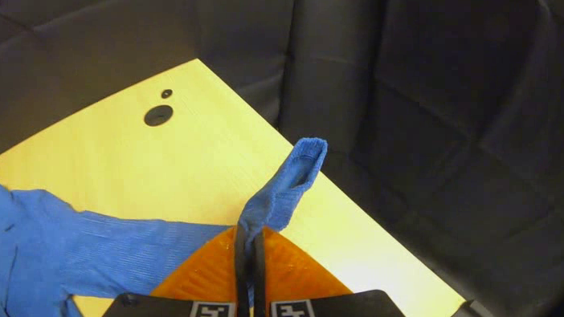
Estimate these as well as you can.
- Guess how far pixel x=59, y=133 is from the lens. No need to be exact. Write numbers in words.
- Thirty-nine centimetres.
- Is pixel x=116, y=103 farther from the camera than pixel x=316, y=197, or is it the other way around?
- Pixel x=116, y=103.
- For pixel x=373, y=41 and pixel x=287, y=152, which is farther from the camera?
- Pixel x=373, y=41.
